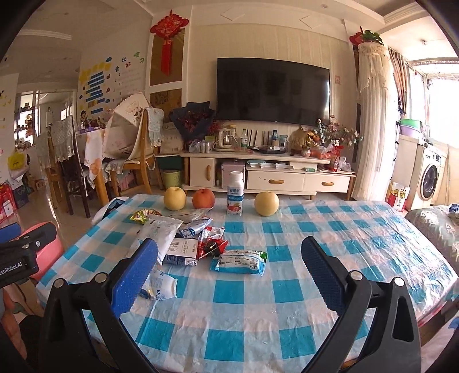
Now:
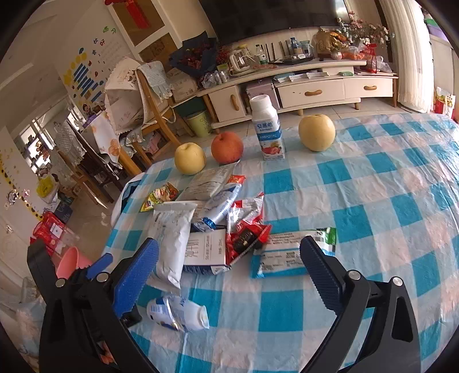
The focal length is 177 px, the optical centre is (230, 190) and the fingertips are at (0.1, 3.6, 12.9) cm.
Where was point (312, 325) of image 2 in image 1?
[250, 301]
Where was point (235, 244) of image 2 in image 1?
[204, 248]
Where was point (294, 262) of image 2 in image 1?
[240, 262]
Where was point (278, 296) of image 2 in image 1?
[227, 283]
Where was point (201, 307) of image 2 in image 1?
[175, 280]
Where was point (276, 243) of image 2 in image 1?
[228, 253]
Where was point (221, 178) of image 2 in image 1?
[199, 213]
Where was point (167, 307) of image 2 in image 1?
[149, 276]
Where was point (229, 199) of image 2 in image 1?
[205, 223]
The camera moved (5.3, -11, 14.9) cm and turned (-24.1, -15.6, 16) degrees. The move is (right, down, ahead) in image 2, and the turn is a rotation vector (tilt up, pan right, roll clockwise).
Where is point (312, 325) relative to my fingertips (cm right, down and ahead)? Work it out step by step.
In image 1: (250, 301)
Lens distortion: too large to triangulate
Depth: about 14.6 cm
Right of the camera: about 9.6 cm
Down from the camera: about 16.0 cm
From the fingertips = (right, down, depth) - fingertips = (9.6, 16.0, 14.6) - (0.1, 3.6, 12.9) = (9.5, 12.4, 1.7) cm
Would the fingertips close on that exact spot? no
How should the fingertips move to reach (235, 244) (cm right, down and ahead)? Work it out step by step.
In image 1: (204, 248)
Lens distortion: small
Without the rotation = (204, 248) rotated by (24.1, 15.6, -16) degrees = (259, 170)
Disparity in y = 170 - 244 = -74 px
Pixels from centre = 170 - 190 = -20 px
Depth = (focal length * move down - pixels from centre * move ahead) / disparity = (177 * (-11) - (-20) * 14.9) / (-74) = (-1947 - (-298)) / (-74) = -1649 / (-74) = 22.3 cm
Right of the camera: about 0.7 cm
Down from the camera: about 7.1 cm
From the fingertips = (right, down, depth) - fingertips = (0.7, 7.1, 22.3) - (0.1, 3.6, 12.9) = (0.6, 3.5, 9.4) cm
Would the fingertips close on that exact spot? no
